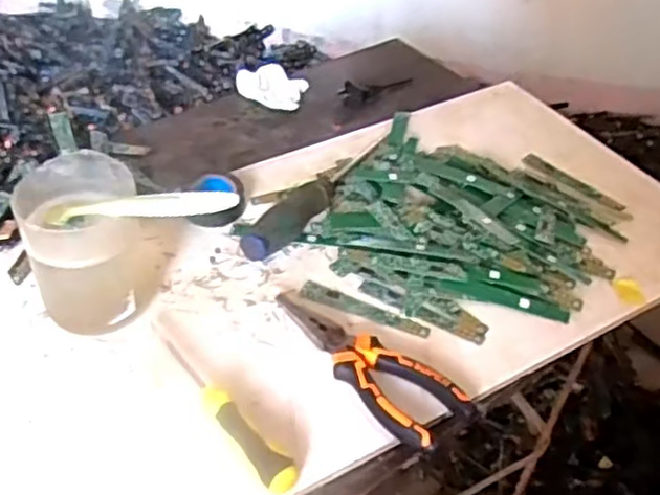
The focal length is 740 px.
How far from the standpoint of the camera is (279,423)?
18.19 inches

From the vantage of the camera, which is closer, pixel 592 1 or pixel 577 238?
pixel 577 238

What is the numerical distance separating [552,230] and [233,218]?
255 millimetres

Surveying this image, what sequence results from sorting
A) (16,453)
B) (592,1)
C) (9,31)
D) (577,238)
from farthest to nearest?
(9,31)
(592,1)
(577,238)
(16,453)

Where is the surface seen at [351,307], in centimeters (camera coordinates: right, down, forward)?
(1.6, 4.4, 54.1)

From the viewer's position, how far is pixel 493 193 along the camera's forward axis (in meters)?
0.62

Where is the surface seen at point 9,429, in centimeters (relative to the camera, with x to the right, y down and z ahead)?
(-19.5, 11.1, 44.7)

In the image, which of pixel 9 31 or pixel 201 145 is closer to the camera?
pixel 201 145

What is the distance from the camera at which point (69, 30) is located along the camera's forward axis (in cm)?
147.4

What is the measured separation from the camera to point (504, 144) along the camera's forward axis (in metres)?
0.69

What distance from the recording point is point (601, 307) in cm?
55.6

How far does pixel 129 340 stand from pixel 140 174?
166mm

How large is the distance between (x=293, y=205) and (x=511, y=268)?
172 mm

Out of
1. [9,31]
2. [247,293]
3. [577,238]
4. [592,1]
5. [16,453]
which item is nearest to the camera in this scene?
[16,453]

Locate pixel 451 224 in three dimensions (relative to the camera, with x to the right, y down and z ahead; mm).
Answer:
(96, -18, 592)

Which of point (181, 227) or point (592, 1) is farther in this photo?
point (592, 1)

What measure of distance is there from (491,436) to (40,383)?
625 mm

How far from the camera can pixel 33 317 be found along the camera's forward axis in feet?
1.68

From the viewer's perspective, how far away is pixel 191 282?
21.51 inches

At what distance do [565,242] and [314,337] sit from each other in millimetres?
225

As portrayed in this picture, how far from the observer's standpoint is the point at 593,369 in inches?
40.12

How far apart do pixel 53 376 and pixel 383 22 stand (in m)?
1.06

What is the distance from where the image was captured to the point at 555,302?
55.1cm
